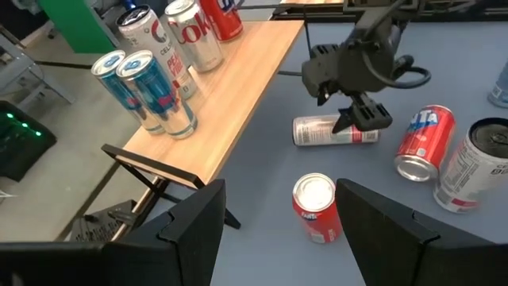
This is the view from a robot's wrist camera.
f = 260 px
Question: Would you need to slide right to line up with the can near (325, 131)?
(1) Yes (2) No
Answer: 1

Question: What's the remaining forward stroke to the can near (325, 131)?
(1) 103 millimetres (2) 231 millimetres (3) 154 millimetres (4) 346 millimetres
Answer: 4

